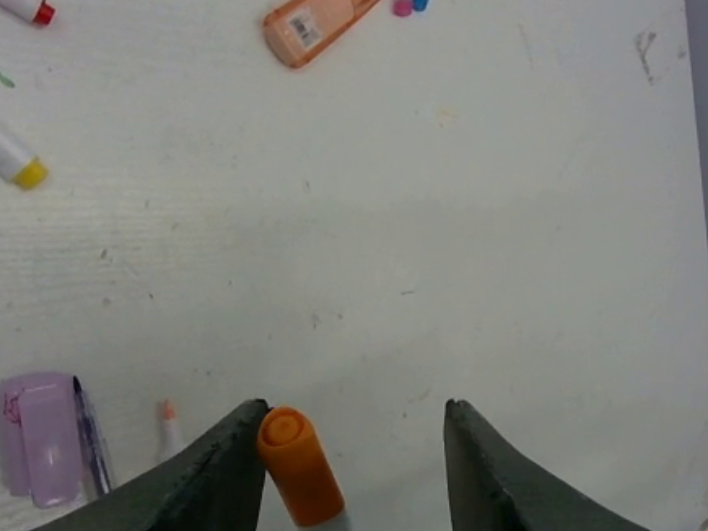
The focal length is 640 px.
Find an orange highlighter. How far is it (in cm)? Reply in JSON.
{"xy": [288, 447], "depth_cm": 13.1}
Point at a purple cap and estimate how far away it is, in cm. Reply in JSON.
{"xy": [39, 450], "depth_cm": 21.2}
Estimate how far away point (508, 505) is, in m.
0.088
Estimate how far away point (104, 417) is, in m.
0.242
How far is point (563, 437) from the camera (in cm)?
44.3
